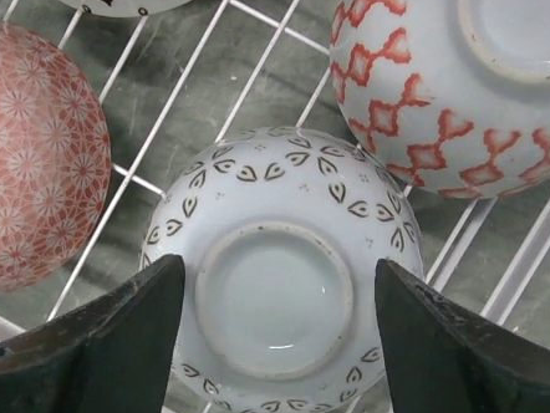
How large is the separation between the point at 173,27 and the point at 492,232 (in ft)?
0.625

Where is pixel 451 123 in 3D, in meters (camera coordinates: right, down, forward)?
(0.057, -0.027, 0.156)

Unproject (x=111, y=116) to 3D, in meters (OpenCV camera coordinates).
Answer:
(-0.083, -0.046, 0.249)

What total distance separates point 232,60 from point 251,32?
1.7cm

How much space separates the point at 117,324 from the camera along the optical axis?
0.307ft

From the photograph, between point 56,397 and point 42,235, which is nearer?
point 56,397

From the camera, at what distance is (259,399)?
0.162 metres

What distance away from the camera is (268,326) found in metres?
0.150

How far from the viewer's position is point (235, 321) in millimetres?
150

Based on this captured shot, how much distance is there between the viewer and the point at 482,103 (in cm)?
15.0

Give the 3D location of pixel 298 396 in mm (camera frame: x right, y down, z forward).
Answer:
(8, 63, 160)

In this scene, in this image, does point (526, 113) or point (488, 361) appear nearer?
point (488, 361)

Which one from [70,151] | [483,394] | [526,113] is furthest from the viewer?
[70,151]

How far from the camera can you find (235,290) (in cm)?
14.9

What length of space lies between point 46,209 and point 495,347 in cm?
15.5

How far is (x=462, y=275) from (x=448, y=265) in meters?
0.010

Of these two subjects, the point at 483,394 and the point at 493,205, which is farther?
the point at 493,205

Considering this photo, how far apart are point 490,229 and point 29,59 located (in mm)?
215

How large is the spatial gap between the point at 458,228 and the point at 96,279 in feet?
0.601

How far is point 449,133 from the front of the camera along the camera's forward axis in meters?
0.158

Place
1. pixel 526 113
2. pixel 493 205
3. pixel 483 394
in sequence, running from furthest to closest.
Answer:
pixel 493 205 > pixel 526 113 > pixel 483 394

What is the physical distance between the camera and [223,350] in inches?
5.87

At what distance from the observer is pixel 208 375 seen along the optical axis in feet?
0.528
